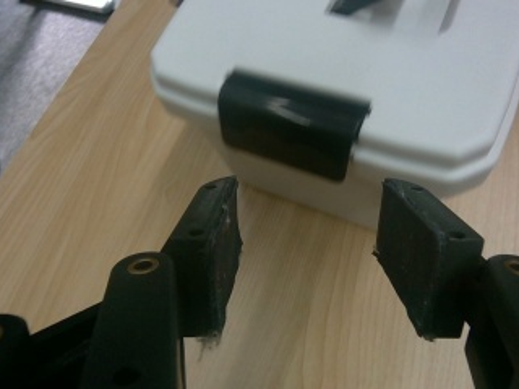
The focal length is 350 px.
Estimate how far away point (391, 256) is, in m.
0.10
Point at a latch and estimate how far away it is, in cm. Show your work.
Pixel: (295, 122)
Edge pixels: (218, 98), (352, 142)
Apparent size = sqrt((352 - 218)**2 + (142 - 98)**2) = 141 px
Actual size ~ 7.0 cm
Distance from the camera = focal length * actual size / apparent size = 350 * 7.0 / 141 = 17.4 cm
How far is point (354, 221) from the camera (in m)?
0.28
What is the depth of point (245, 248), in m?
0.29
